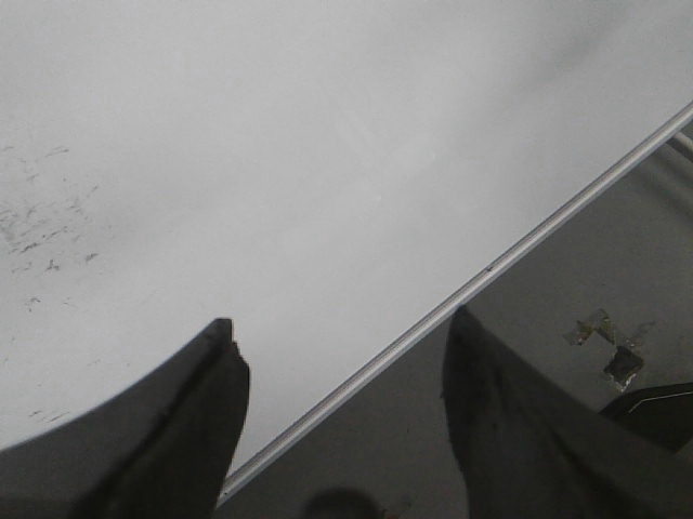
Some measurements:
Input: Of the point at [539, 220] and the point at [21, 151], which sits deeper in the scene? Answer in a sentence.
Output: It's the point at [539, 220].
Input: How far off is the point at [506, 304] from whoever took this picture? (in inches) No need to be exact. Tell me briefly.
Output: About 46 inches.
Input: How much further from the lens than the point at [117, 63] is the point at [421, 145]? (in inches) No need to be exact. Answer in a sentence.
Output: I'd say 4 inches.
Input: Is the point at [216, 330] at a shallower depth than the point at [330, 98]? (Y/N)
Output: Y.
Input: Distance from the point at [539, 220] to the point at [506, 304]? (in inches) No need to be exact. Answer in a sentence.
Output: I'd say 30 inches.
